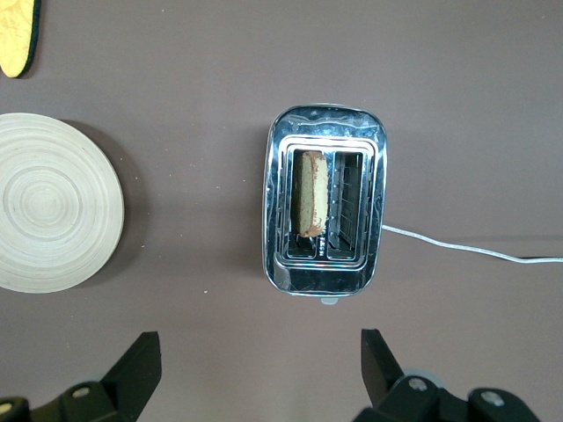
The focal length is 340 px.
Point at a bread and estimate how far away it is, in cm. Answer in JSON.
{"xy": [310, 197], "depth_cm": 39.8}
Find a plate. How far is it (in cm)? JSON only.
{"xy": [62, 210], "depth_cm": 57.8}
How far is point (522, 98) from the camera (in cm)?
59.5
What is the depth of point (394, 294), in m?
0.640
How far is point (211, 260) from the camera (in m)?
0.620
